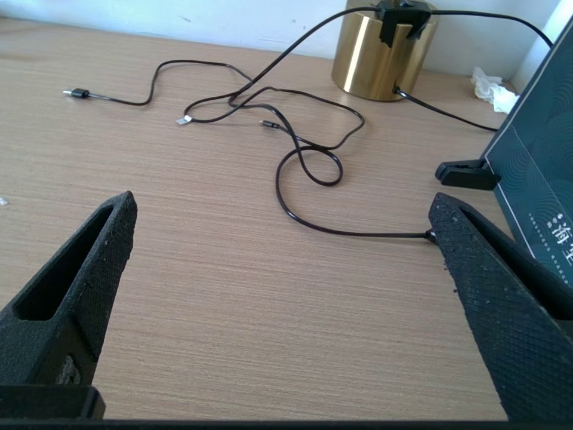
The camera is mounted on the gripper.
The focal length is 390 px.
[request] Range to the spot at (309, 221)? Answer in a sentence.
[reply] The range from the camera to the spot at (309, 221) is 374 mm.
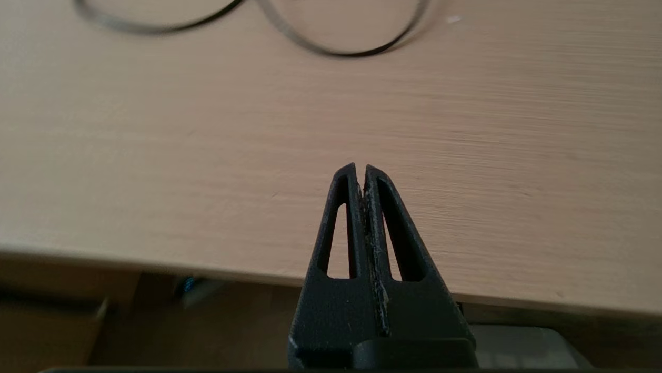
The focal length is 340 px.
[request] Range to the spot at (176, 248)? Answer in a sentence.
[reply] The range from the camera to the spot at (176, 248) is 293 mm.
